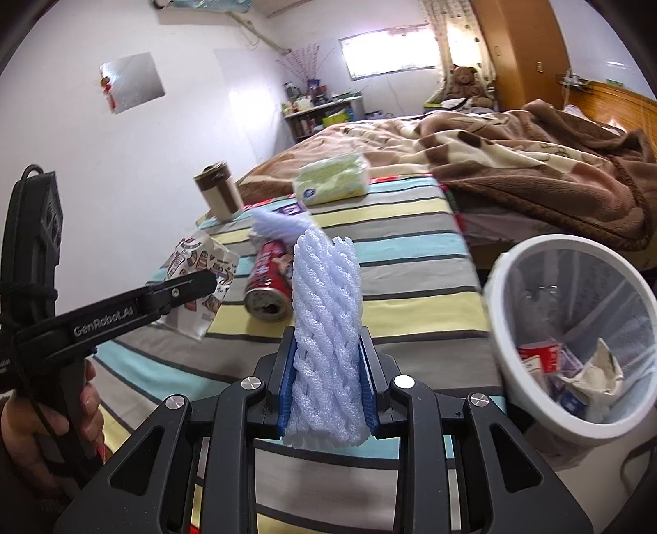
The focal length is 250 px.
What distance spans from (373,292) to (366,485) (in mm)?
177

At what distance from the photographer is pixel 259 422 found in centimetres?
6.5

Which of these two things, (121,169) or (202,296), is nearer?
(202,296)

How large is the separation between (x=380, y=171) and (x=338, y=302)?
1.967ft

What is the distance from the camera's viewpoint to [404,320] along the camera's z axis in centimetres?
21.0

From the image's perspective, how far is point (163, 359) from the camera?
25.8 cm

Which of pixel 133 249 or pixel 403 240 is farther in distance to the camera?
pixel 133 249

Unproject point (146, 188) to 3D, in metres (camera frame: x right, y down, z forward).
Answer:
(-0.962, -0.460, 1.087)

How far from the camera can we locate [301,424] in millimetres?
82

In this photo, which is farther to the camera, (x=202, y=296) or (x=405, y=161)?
(x=405, y=161)

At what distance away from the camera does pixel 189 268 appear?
6.56 inches

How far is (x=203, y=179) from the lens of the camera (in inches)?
19.26

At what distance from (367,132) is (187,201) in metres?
1.107

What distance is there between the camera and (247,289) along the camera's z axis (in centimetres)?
23.7

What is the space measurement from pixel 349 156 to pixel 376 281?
0.285 meters

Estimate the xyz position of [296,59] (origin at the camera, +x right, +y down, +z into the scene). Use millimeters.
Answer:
(-282, -2336, 2029)

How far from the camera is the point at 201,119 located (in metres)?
1.342
